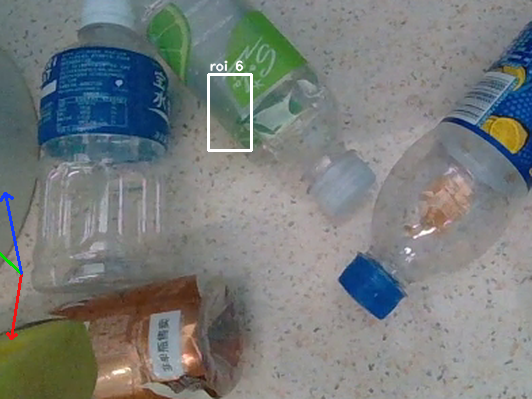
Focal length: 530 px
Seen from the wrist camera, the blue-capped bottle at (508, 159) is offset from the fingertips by 7.3 centimeters right.
